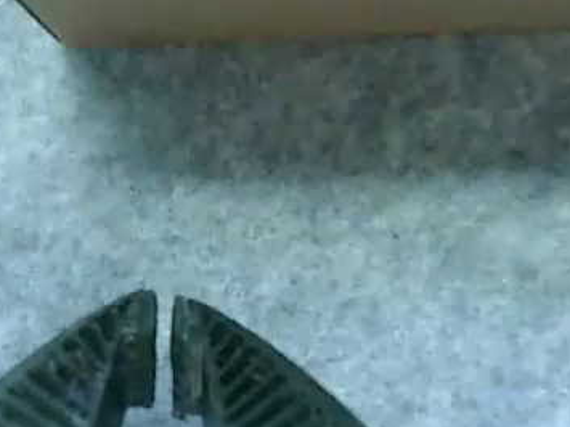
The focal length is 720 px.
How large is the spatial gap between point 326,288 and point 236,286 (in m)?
0.017

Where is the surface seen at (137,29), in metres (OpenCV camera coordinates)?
(-0.027, -0.034, 0.130)

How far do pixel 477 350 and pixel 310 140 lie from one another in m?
0.049

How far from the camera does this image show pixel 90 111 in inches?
5.53

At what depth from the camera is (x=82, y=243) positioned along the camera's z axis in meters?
0.138

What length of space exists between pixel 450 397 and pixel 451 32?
69 millimetres

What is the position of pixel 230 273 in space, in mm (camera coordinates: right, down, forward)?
(-10, 11, 138)

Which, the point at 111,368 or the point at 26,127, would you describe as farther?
the point at 26,127

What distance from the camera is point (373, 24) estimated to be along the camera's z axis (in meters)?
0.136

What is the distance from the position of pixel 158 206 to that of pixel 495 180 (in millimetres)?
64

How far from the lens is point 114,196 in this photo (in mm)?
139

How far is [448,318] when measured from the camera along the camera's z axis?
0.453 ft

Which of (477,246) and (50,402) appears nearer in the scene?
(50,402)

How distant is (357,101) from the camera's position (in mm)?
142

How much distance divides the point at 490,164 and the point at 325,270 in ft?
0.122

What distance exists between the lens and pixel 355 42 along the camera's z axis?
143 millimetres

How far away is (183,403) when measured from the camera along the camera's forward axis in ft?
0.376

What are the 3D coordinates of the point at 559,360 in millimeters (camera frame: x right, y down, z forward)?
(49, 26, 138)

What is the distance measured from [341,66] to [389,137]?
0.055ft

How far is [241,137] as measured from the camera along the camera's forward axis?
5.54 inches
